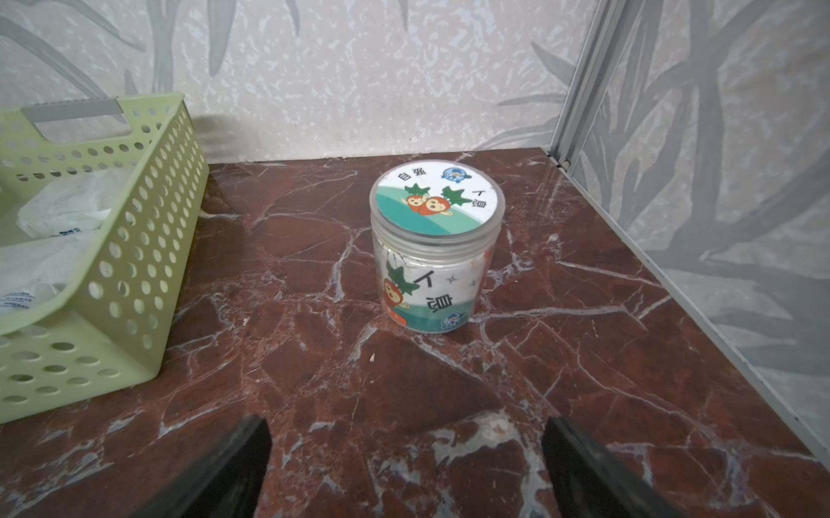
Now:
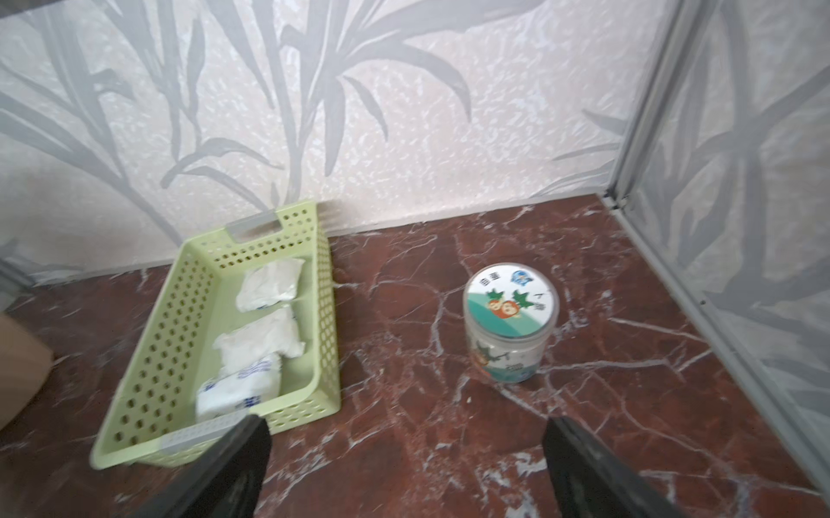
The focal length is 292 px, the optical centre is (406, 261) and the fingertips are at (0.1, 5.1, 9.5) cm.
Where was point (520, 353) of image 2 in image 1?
[448, 272]
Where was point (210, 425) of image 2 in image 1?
out of view
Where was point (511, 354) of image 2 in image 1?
[435, 273]
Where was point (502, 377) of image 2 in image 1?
[423, 326]
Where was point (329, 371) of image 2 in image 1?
[138, 309]
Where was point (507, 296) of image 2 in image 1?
[434, 192]
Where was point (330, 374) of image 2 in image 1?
[138, 314]
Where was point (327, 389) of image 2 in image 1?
[120, 332]
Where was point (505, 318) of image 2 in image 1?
[429, 215]
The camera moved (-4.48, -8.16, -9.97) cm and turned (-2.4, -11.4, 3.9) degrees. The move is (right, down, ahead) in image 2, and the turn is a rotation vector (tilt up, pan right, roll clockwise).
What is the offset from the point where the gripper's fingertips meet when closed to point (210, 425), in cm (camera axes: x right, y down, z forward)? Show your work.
Match in image 1: out of view, so can't triangulate
Estimated depth ≈ 25.4 cm
Right of the camera ≈ -17.0 cm
Down from the camera ≈ 13.4 cm
From the fingertips = (right, down, depth) - fingertips = (-17.0, 13.4, 25.4) - (0.1, 5.1, 9.5) = (-17.1, 8.3, 15.9) cm
Between the fingers? no
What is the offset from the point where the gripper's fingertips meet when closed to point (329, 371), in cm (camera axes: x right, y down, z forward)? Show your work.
Match in image 1: (138, 309)
Lens distortion: small
Corrected for the turn = (138, 309) rotated by (2.4, 11.4, -3.9) degrees = (234, 304)
Parallax in x = 234 - 329 = -95 px
Pixels from centre = 234 - 406 = -172 px
Depth = (focal length · move right - pixels from centre · move ahead) / parallax = (292 · (-4.48) - (-172) · (-9.97)) / (-95) = (-1308.16 - 1714.84) / (-95) = -3023 / (-95) = 31.8 cm
Right of the camera ≈ -8.3 cm
Down from the camera ≈ 11.2 cm
From the fingertips = (right, down, depth) - fingertips = (-8.3, 11.2, 31.8) - (0.1, 5.1, 9.5) = (-8.4, 6.1, 22.3) cm
Between the fingers? no
